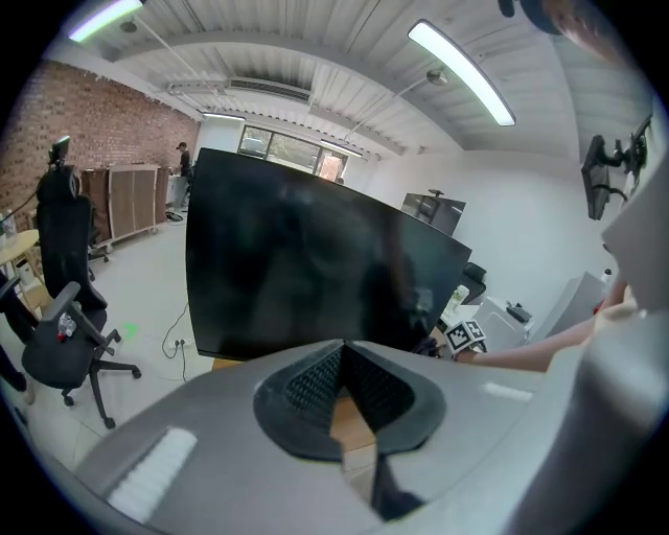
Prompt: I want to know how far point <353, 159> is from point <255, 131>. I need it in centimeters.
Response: 313.7 cm

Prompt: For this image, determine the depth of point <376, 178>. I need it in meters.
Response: 4.129 m

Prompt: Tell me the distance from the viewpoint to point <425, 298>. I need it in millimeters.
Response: 354 mm

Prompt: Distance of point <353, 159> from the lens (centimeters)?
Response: 436.0 cm

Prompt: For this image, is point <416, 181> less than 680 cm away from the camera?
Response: Yep

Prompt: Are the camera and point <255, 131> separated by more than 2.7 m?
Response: Yep

